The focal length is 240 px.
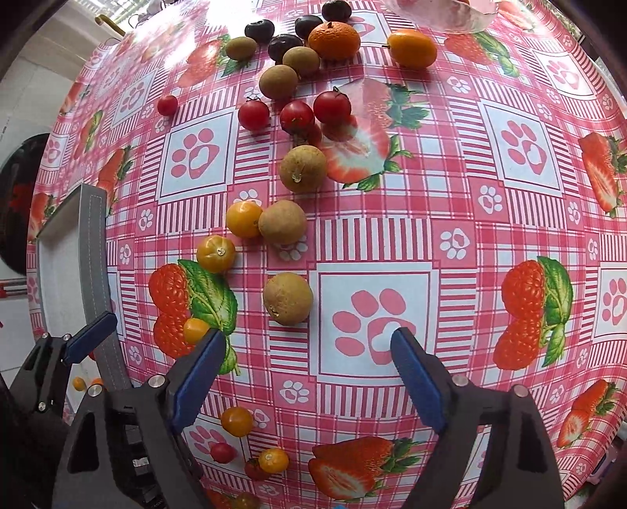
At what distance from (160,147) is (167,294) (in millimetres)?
129

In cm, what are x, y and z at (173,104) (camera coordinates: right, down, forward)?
(-11.9, -14.4, 15.3)

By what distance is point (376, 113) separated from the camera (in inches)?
5.06

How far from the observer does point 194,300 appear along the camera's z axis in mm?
156

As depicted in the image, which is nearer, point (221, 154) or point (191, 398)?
point (191, 398)

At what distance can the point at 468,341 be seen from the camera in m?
0.12

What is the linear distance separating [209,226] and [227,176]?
0.04 m

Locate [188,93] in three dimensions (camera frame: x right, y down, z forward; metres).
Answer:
(-0.111, -0.162, 0.161)

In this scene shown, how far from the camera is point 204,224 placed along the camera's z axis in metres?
0.15

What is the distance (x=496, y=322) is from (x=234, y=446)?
0.710 feet

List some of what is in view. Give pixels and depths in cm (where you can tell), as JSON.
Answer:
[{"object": "brown longan", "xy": [288, 298], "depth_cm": 11.7}, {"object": "mandarin", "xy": [333, 40]}, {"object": "kumquat", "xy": [412, 49]}]

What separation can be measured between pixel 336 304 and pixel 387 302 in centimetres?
2.9

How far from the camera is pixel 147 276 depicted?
167 mm

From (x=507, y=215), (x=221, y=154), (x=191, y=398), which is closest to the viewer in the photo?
(x=191, y=398)

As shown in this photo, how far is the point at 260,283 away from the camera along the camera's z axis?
5.75 inches

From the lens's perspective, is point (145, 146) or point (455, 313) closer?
point (455, 313)

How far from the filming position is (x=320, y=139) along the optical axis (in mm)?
137

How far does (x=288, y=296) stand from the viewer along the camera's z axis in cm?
11.7
